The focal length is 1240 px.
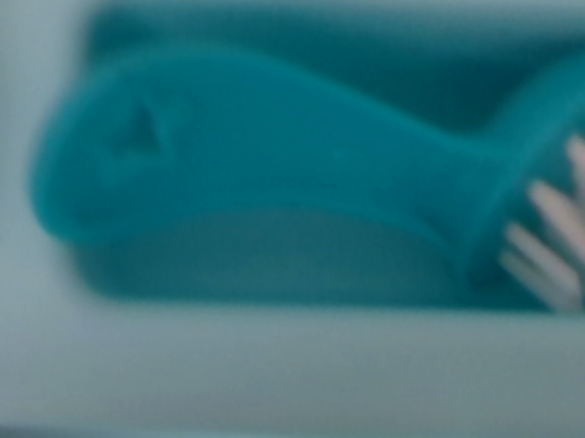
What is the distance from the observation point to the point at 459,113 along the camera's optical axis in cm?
17.8

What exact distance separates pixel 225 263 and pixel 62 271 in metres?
0.026

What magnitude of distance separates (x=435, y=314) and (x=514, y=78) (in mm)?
40

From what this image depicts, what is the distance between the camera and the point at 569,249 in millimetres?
172

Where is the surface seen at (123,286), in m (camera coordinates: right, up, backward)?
(-0.022, -0.009, -0.162)

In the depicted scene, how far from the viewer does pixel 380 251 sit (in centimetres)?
17.6

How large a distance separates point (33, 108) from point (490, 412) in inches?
2.71

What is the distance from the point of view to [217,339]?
0.508ft

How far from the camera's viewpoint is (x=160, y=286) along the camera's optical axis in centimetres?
16.5

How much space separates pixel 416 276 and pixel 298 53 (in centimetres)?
3.5

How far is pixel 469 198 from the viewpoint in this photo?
0.554ft

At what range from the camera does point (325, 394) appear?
155mm

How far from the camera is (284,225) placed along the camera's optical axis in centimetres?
17.4

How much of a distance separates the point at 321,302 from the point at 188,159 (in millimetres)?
28

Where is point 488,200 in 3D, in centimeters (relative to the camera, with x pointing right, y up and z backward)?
(2.6, 0.2, -16.8)

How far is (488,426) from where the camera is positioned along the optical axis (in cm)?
15.7

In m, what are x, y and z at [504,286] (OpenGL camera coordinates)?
(0.029, -0.009, -0.177)

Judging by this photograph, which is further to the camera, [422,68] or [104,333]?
[422,68]

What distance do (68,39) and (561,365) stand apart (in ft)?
0.243
